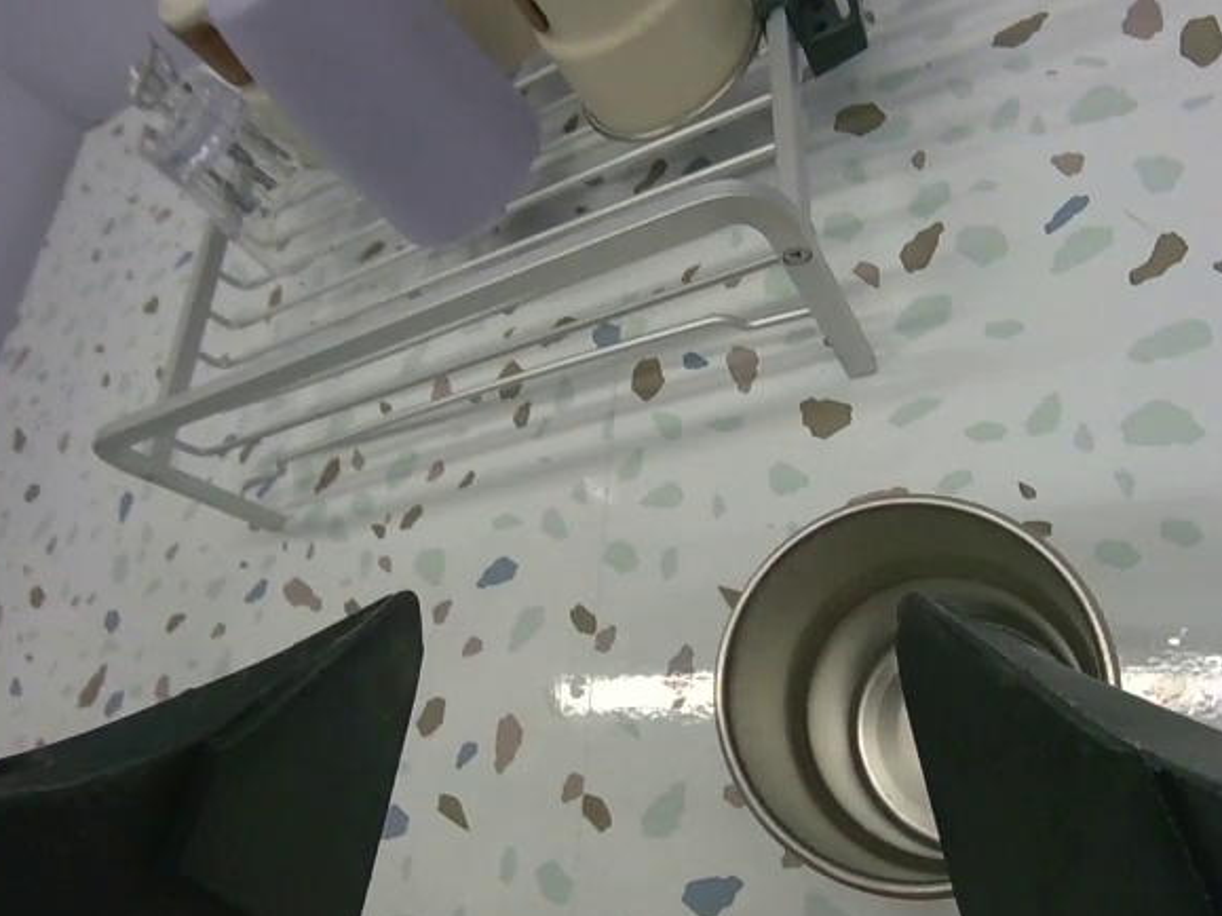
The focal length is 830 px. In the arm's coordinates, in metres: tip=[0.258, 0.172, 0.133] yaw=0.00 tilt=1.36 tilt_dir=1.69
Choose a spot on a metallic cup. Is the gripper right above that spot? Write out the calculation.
Metallic cup: at (834, 684)
Where the gripper would land: (765, 677)
Offset right in the picture ≈ 0.003 m
Offset up in the picture ≈ 0.007 m
Picture right, in the arm's axes = (cos(yaw), sin(yaw)) = (cos(0.00), sin(0.00)) = (1.000, 0.000)
Picture up, in the arm's axes = (-sin(yaw), cos(yaw)) = (0.000, 1.000)
Move = offset right × picture right + offset up × picture up = 0.003 × (1.000, 0.000) + 0.007 × (0.000, 1.000) = (0.003, 0.007) m
Target = tip + move = (0.258, 0.172) + (0.003, 0.007) = (0.261, 0.179) m
Length of the move = √(0.003² + 0.007²) = 0.008 m
Lined up (within 0.02 m)? 0.008 < 0.02, so yes
